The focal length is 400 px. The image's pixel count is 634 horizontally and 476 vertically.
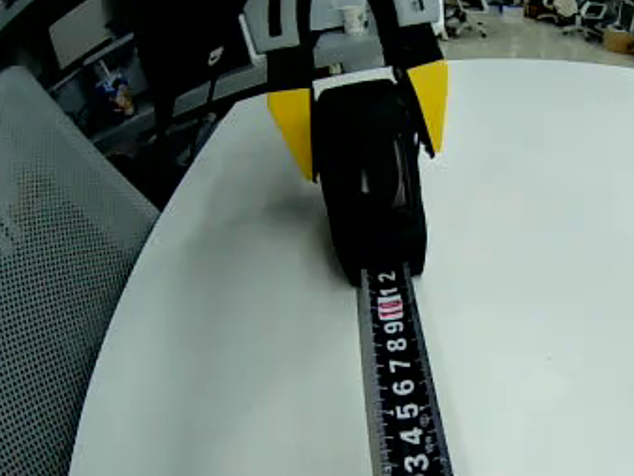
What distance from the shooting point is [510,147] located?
0.276m

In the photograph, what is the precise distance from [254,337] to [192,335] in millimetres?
39

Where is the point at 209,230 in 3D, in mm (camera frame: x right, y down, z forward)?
(-77, -8, 281)

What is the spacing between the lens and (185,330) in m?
0.209

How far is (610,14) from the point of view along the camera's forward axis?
124.96 inches

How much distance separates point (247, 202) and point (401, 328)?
6.93 inches

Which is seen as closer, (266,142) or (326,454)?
(326,454)

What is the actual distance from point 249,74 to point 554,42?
3804 millimetres

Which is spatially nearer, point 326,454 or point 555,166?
point 326,454

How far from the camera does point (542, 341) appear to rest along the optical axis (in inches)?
5.65

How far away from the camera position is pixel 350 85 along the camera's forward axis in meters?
0.192

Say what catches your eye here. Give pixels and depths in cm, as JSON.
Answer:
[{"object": "blade", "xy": [403, 380], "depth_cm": 13.9}, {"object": "case", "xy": [371, 183], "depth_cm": 16.6}]

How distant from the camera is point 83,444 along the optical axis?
168mm

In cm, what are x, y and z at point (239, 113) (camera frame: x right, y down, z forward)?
(-10.4, -16.1, 49.5)

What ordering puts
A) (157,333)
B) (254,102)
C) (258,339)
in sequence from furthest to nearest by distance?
(254,102) → (157,333) → (258,339)

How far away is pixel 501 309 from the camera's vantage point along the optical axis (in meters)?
0.162

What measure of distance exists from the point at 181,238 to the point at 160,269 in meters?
0.032

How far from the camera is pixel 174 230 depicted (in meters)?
0.299
